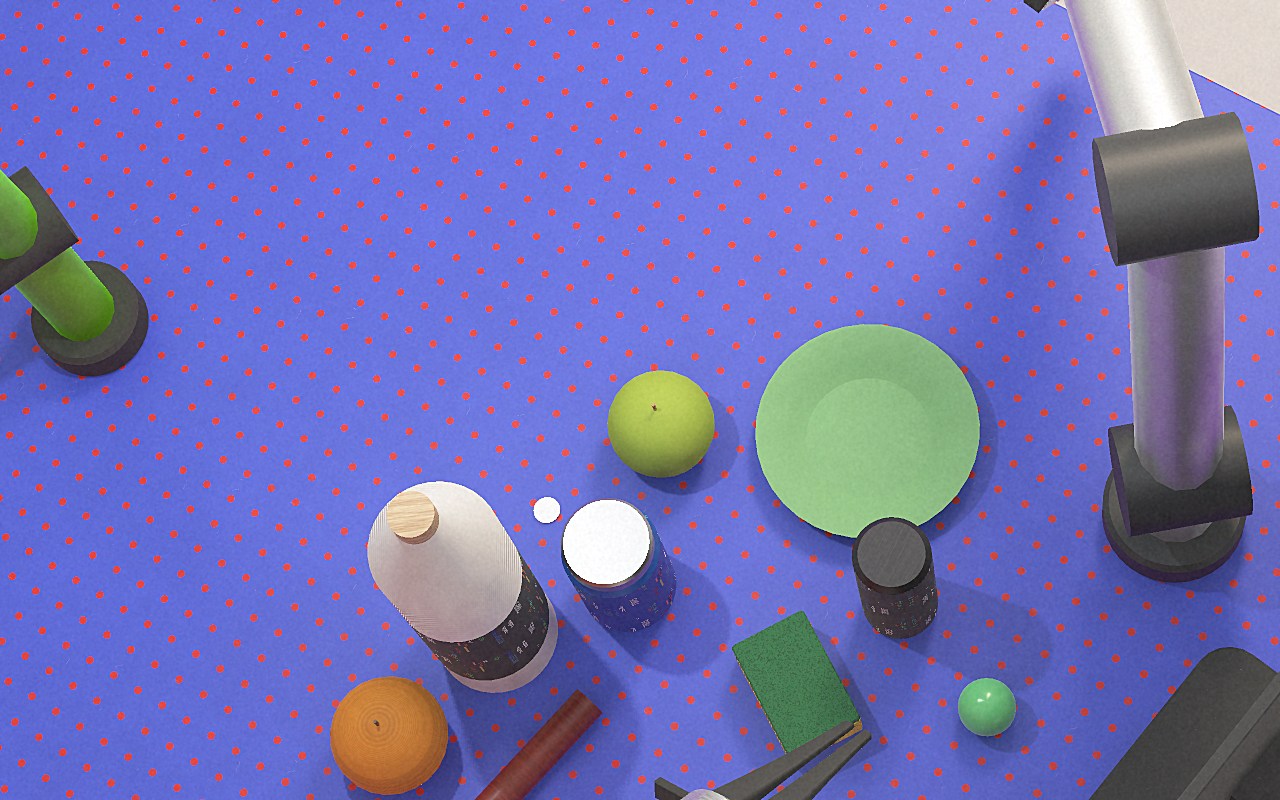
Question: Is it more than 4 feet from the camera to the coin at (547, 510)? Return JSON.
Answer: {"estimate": true}

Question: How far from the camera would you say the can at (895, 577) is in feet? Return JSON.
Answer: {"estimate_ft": 6.5}

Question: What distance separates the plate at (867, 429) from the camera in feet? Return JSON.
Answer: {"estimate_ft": 7.1}

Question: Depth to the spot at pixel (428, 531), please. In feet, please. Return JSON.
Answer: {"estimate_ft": 6.1}

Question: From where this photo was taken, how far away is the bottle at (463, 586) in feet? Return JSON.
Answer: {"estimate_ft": 6.2}

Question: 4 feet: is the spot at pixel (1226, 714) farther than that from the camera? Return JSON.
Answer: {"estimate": true}

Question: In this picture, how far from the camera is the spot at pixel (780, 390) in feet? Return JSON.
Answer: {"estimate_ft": 7.1}

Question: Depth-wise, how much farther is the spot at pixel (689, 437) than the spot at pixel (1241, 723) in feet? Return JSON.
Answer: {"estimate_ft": 1.6}

